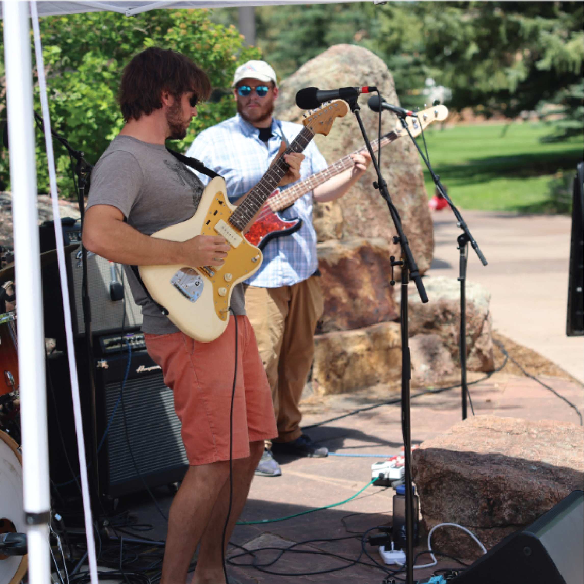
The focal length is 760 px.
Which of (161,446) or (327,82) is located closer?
(161,446)

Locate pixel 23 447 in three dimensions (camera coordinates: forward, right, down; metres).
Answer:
(1.63, -0.58, 0.33)

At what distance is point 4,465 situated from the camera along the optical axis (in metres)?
2.56

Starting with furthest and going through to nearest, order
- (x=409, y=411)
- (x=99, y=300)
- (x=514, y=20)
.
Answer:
(x=514, y=20), (x=99, y=300), (x=409, y=411)

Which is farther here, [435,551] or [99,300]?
[99,300]

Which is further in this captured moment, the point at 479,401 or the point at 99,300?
the point at 479,401

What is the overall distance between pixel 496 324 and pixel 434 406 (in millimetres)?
2259

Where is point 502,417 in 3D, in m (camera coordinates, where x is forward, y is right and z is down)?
(3.68, 1.02, 0.61)

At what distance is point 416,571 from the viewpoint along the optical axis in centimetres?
291

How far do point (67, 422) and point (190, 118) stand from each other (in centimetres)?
173

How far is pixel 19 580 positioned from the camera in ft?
8.44

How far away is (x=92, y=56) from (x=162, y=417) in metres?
2.98

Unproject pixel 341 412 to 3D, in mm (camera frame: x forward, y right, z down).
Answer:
(5172, 339, 822)

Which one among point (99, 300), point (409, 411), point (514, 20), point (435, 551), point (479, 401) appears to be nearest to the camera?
point (409, 411)

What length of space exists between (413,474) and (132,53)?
398cm

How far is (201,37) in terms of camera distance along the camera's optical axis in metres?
5.59

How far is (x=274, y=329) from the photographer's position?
4.09m

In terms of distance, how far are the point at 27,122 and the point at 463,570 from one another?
198 cm

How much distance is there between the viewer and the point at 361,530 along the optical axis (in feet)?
10.9

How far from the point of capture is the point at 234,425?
2.47 m

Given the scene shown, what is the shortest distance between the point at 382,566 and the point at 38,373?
1.86 metres

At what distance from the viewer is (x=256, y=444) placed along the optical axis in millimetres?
2738

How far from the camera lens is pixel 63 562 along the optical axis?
2.69 m
